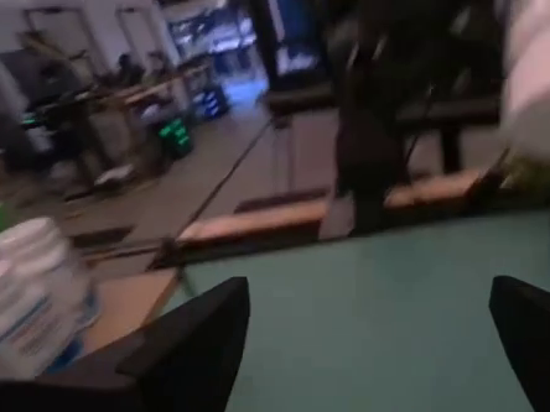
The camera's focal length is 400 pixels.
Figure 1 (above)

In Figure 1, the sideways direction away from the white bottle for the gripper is right.
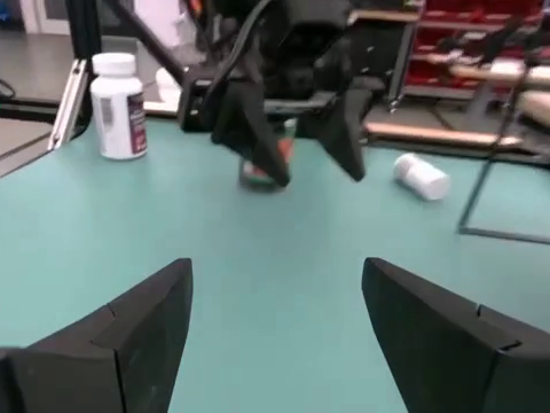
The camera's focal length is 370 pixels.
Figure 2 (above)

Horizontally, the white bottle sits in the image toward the left.
